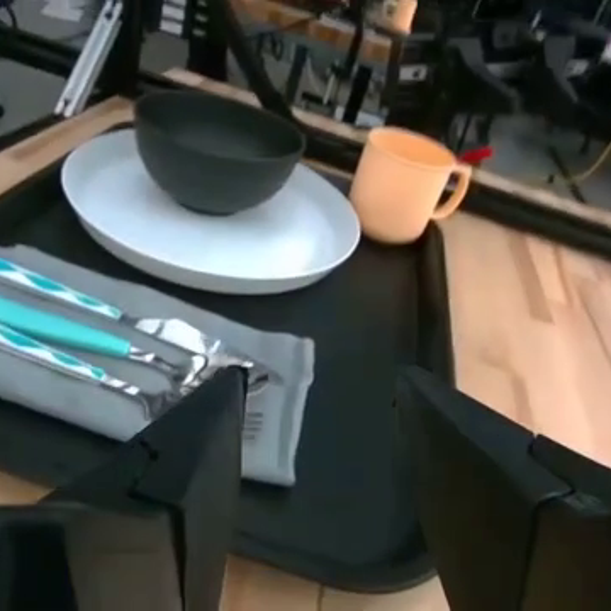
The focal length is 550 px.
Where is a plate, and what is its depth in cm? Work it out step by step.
Location: (260, 252)
Edges: (63, 188), (354, 248)
Span in the image = √((354 − 63)² + (248 − 188)²) = 297 px
Real span ≈ 23.5 cm
Distance = focal length × real span ÷ span in the image = 550 × 23.5 ÷ 297 = 43.5 cm
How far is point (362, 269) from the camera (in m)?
0.490
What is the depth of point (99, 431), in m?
0.284
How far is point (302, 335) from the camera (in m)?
0.396
